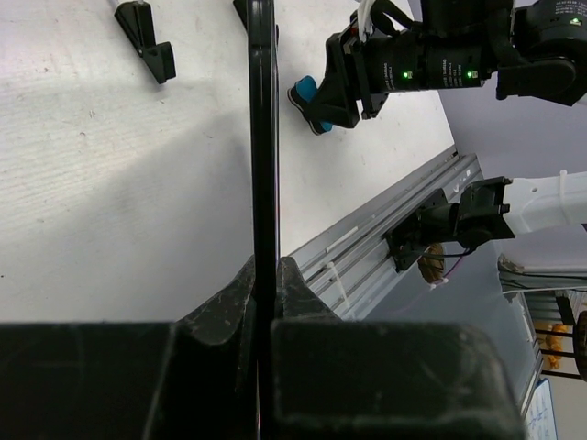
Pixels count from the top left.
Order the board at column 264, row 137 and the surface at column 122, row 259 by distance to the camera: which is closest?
board at column 264, row 137

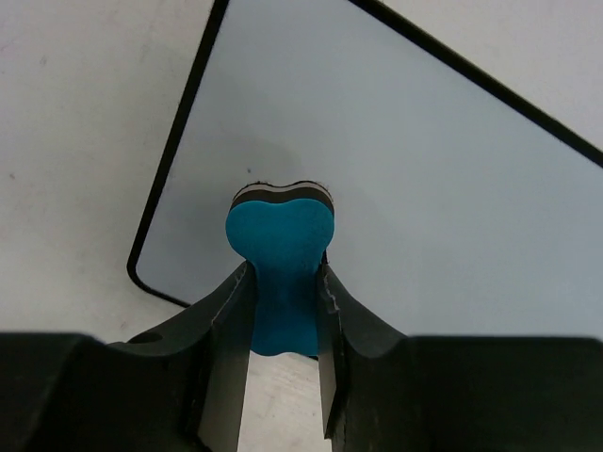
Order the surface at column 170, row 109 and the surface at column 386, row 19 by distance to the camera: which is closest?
surface at column 386, row 19

